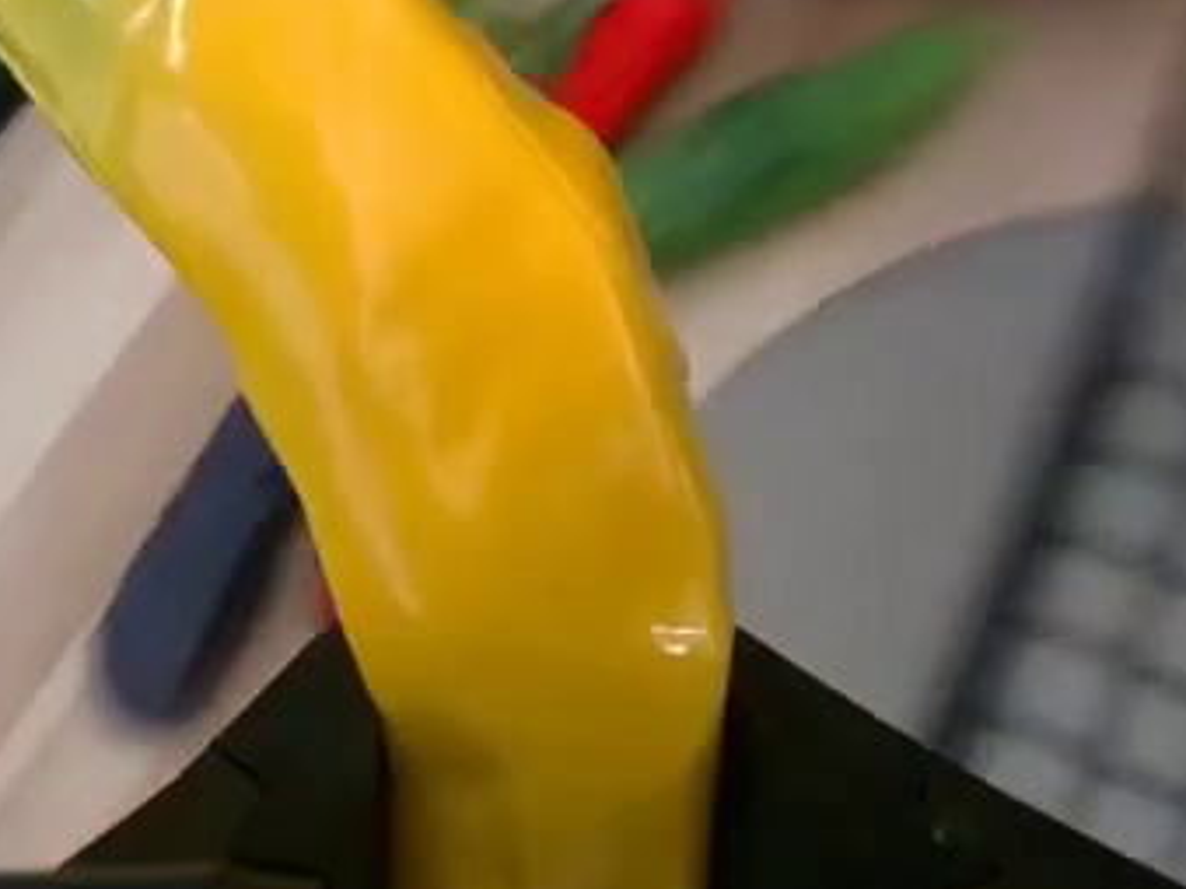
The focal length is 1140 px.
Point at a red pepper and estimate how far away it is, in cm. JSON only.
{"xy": [655, 26], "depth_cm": 39.1}
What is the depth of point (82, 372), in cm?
39.2
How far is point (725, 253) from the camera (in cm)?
38.8
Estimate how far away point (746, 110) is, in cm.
35.7
